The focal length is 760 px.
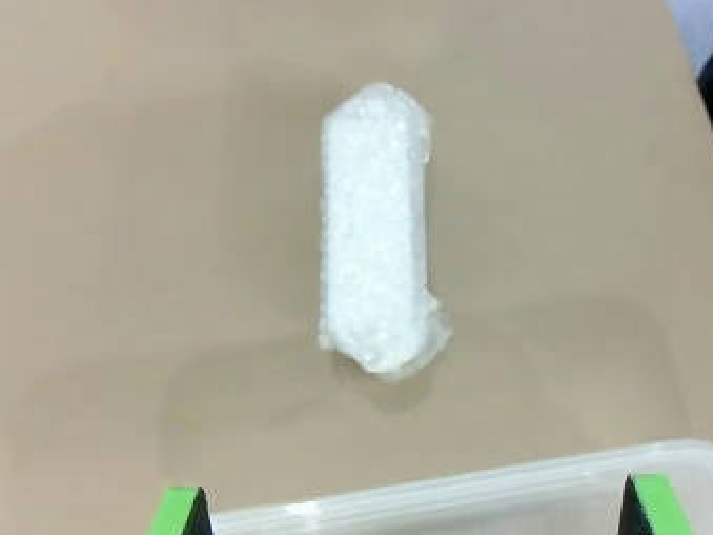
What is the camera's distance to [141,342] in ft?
1.62

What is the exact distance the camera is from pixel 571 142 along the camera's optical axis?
0.53m

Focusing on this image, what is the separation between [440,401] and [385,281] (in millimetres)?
103

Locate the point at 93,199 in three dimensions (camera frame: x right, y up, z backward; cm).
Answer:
(-18.8, 4.9, -52.6)

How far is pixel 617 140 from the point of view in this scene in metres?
0.54

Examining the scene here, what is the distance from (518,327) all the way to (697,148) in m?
0.20

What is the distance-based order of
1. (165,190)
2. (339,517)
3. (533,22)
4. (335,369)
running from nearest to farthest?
1. (339,517)
2. (335,369)
3. (165,190)
4. (533,22)

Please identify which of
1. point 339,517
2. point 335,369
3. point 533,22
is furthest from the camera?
point 533,22

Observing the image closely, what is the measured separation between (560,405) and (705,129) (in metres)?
0.24

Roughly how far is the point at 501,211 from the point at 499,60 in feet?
0.41

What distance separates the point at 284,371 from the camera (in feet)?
1.59

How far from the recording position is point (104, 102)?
55.1 cm

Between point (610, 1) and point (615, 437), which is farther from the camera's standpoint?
point (610, 1)

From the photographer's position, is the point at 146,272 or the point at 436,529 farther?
the point at 146,272

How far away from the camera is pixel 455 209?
1.700ft

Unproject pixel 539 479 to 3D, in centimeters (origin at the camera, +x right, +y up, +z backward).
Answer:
(9.0, -10.4, -36.3)

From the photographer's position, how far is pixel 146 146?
538mm

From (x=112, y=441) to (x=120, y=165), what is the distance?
0.638ft

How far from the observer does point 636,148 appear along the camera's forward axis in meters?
0.53

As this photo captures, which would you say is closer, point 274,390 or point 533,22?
point 274,390

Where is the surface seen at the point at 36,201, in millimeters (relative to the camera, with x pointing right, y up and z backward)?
(-233, 49, -527)

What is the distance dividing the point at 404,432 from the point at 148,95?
12.07 inches

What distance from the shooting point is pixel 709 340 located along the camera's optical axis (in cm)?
48.6
